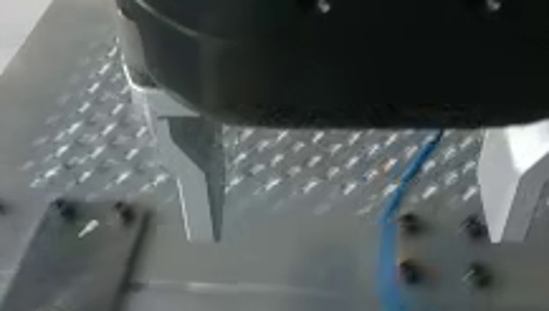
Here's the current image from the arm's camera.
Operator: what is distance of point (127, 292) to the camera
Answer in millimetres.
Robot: 348 millimetres.
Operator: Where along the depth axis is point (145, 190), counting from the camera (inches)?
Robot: 16 inches.
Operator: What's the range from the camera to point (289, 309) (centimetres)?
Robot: 33 centimetres.
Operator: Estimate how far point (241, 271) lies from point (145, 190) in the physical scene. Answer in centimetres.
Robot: 8 centimetres.
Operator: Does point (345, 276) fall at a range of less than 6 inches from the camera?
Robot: No.
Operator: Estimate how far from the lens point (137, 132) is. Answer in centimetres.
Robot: 44 centimetres.
